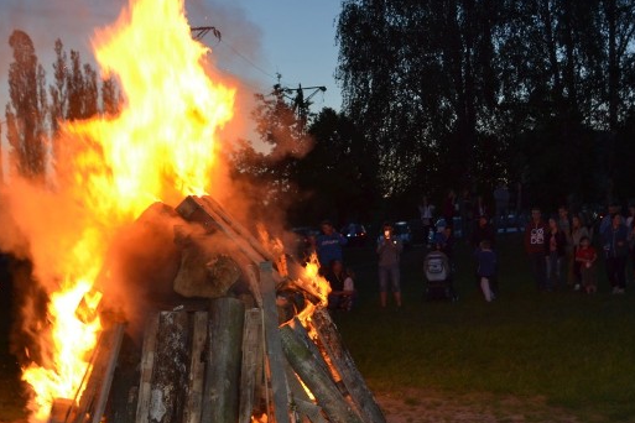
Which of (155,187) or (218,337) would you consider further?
(155,187)

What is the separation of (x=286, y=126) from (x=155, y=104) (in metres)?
25.8

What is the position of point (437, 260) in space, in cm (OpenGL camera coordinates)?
(270, -110, -2421)

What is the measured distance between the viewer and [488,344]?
55.1ft

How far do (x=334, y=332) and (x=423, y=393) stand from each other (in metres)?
3.22

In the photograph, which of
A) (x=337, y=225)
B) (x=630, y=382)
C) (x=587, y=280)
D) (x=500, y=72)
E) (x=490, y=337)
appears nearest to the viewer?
(x=630, y=382)

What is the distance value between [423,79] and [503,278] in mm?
9719

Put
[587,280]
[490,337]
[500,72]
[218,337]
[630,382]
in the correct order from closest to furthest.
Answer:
[218,337] < [630,382] < [490,337] < [587,280] < [500,72]

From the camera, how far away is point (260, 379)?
8698mm

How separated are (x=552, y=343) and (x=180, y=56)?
8388mm

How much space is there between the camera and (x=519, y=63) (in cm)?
3536

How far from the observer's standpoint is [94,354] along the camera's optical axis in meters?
9.05

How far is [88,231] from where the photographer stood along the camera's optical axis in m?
10.2

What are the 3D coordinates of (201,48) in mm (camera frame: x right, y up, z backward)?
(-1148, 1607, -10675)

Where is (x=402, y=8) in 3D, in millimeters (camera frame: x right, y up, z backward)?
(3005, 7162, -37850)

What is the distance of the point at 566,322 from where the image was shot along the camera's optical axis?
18.5 meters

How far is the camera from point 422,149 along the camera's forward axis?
3879 centimetres

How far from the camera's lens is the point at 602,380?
13.0 meters

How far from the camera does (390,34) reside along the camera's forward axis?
38.1 m

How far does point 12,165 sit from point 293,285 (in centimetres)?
1175

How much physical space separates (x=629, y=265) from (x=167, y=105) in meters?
23.4

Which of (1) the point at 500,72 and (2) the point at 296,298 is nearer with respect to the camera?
(2) the point at 296,298
